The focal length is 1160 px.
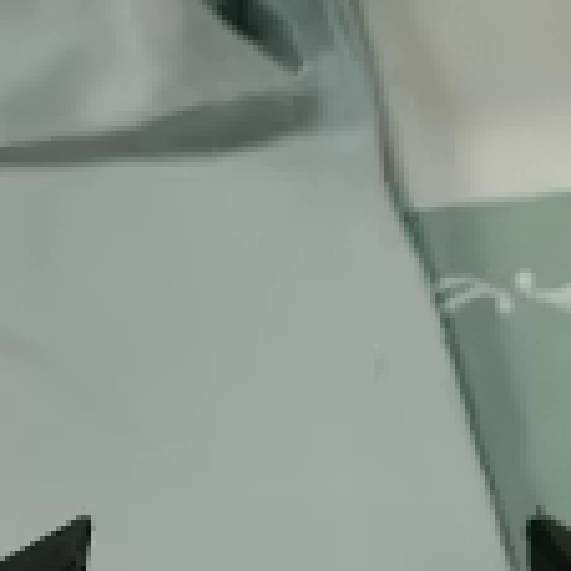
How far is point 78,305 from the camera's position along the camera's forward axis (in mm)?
299

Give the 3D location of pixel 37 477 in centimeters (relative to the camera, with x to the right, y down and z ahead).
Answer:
(-7.1, 5.5, 33.3)

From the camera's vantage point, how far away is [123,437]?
307 mm

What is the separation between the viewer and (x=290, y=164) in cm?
25.0

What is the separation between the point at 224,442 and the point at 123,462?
0.124ft

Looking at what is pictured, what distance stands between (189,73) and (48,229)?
6.5cm

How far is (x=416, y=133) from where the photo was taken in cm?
23.2

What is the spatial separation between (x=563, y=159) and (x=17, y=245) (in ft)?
0.492

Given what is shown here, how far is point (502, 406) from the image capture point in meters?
0.243

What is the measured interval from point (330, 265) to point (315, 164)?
0.075 ft

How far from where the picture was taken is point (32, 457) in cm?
33.1

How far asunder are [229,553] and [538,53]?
156mm

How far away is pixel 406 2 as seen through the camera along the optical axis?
0.730ft

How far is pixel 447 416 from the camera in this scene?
0.820 ft

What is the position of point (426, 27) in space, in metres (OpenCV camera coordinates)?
(0.027, -0.049, 0.222)

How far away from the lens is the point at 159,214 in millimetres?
275

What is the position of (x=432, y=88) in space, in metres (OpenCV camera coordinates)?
(0.029, -0.038, 0.226)

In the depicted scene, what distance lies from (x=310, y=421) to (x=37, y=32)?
11.1cm
